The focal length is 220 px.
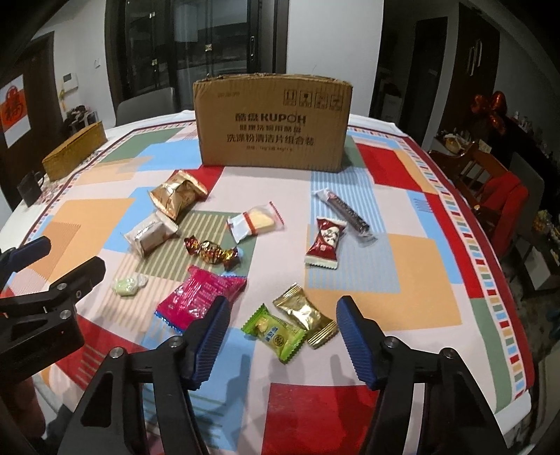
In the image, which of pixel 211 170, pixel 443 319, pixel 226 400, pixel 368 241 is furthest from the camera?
pixel 211 170

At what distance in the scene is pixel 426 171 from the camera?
1.273ft

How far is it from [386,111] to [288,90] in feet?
11.45

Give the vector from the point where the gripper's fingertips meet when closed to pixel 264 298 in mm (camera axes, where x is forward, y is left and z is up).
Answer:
(63, 18, -16)

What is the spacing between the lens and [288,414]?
4.73 inches

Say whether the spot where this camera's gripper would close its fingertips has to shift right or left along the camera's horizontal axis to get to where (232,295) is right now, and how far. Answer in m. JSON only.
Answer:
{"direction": "left", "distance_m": 0.046}

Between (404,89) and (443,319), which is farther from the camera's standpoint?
(404,89)

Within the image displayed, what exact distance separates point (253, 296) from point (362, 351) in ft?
0.43

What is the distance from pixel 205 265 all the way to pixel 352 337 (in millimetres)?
169

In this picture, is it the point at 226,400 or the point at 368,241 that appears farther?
the point at 368,241

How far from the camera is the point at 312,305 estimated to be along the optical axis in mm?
179

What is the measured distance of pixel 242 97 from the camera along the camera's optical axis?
0.25 metres

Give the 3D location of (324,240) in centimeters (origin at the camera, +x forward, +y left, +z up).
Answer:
(21.6, -4.2, 0.1)

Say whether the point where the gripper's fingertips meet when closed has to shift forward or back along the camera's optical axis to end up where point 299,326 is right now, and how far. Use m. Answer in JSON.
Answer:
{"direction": "forward", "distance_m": 0.040}

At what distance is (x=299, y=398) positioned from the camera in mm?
130

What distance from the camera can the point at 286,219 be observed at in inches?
10.32

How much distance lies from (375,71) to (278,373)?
1597 mm

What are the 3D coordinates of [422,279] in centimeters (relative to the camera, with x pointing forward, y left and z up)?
(20.6, -15.7, -4.4)

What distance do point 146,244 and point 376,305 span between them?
25.2cm

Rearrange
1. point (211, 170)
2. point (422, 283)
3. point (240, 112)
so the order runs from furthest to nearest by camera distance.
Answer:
1. point (211, 170)
2. point (240, 112)
3. point (422, 283)

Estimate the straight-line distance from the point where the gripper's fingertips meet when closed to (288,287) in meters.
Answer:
0.07

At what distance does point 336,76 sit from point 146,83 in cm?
158.9

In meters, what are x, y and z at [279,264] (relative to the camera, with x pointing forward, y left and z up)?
(0.218, 0.004, -0.023)

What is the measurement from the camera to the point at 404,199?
304mm

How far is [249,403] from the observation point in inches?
4.93

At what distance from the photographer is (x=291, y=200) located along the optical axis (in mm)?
288

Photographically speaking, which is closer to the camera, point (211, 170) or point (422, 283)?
point (422, 283)
